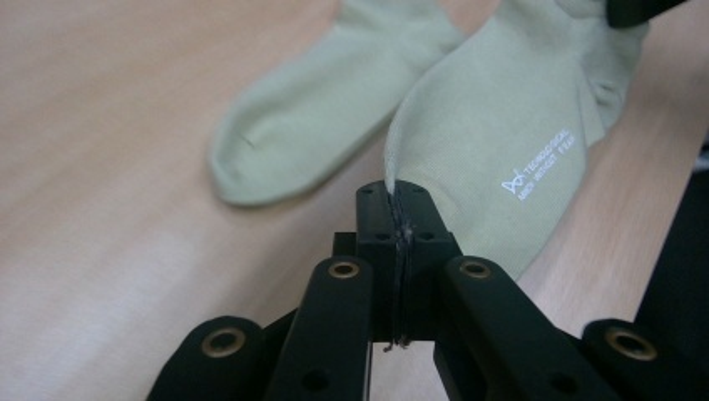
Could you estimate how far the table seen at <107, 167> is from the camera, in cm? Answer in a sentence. In this image, the depth of the table seen at <107, 167> is roughly 17.4 cm.
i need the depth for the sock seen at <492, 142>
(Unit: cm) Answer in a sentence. Along the camera's viewing axis, the sock seen at <492, 142> is 14.4 cm out.
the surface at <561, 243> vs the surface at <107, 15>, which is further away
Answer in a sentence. Ranking the surface at <561, 243> and the surface at <107, 15> by depth, the farther comes out as the surface at <107, 15>.
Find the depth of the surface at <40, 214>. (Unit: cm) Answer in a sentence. Measured from the camera, the surface at <40, 214> is 16.0 cm away.
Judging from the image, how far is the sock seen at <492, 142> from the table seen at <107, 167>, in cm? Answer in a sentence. The sock seen at <492, 142> and the table seen at <107, 167> sit about 17.7 cm from each other.
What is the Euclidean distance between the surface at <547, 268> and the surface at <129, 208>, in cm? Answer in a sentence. A straight line from the surface at <547, 268> to the surface at <129, 208> would be 20.4 cm long.
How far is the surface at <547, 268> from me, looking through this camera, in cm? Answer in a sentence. The camera sees the surface at <547, 268> at a depth of 18.1 cm.
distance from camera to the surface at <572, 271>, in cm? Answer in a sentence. The scene depth at the surface at <572, 271> is 18.2 cm.
